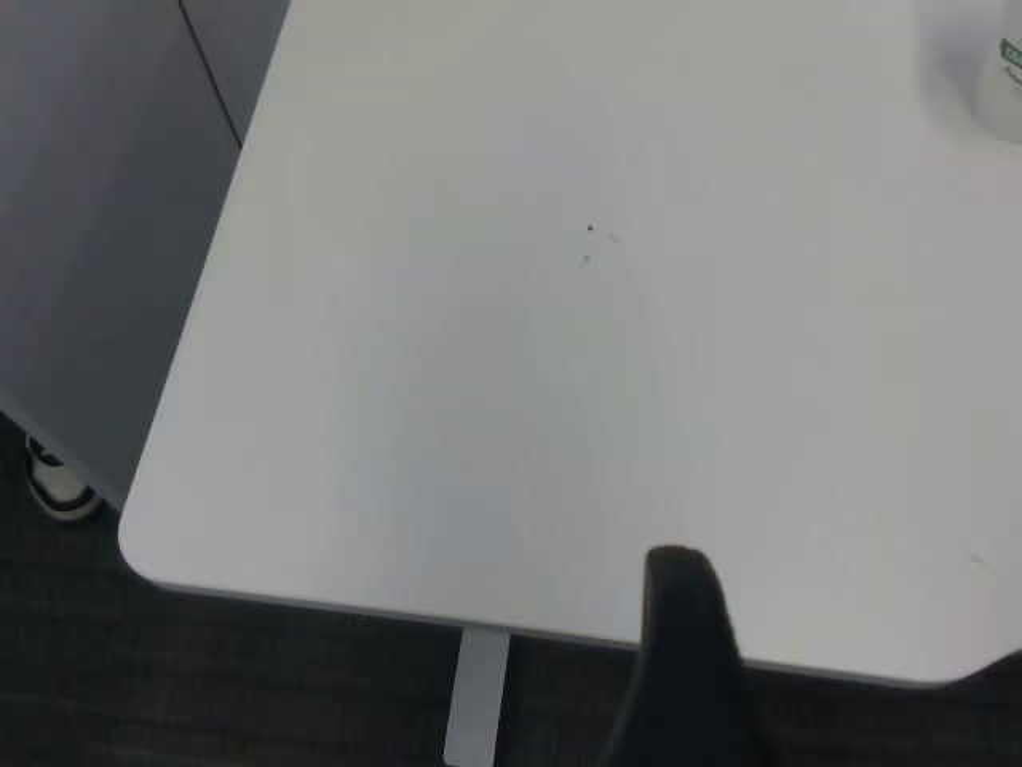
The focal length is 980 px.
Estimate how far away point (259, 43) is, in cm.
118.3
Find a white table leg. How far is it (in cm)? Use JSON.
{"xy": [475, 694], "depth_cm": 127.5}
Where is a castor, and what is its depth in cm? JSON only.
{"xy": [56, 484], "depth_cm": 141.8}
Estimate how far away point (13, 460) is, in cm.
147.7
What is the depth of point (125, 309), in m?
1.075
